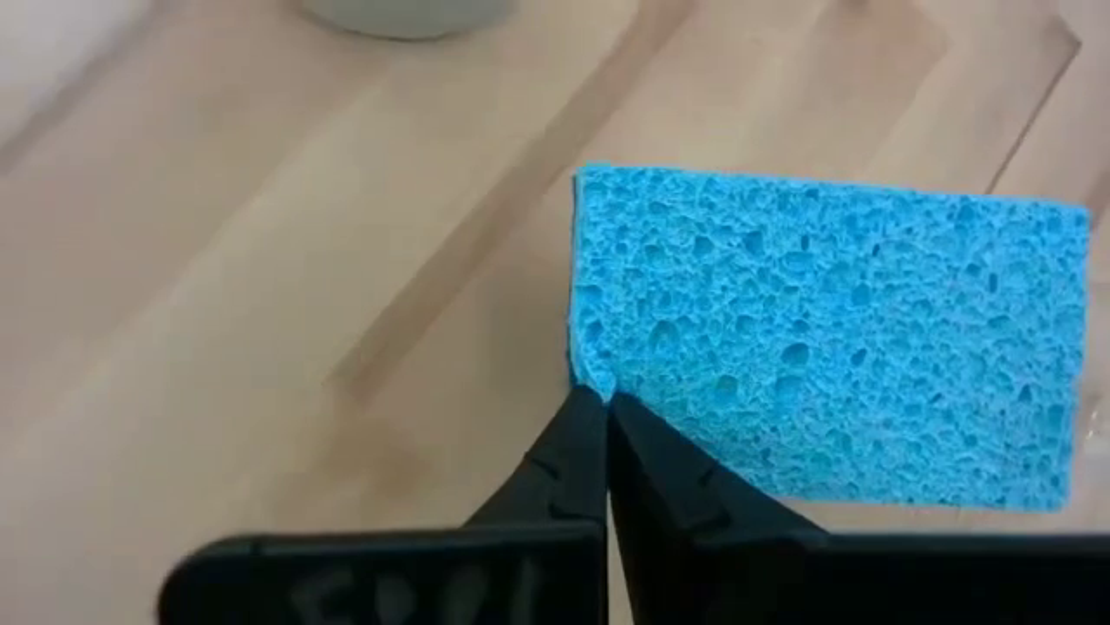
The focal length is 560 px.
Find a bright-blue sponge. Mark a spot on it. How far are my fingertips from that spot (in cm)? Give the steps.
Where the fingertips would meet: pixel (611, 416), depth ≈ 11.0 cm
Bright-blue sponge: pixel (835, 322), depth ≈ 11.5 cm
Ahead = object depth - fingertip depth = 11.5 - 11.0 = 0.5 cm
Right of the fingertips ≈ 4.7 cm
Down from the fingertips ≈ -1.8 cm
Distance = √(ahead² + right² + down²) = √(0.5² + 4.7² + (-1.8)²) = 5.1 cm
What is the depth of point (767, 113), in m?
0.204
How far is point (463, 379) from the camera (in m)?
0.165
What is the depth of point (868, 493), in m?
0.115
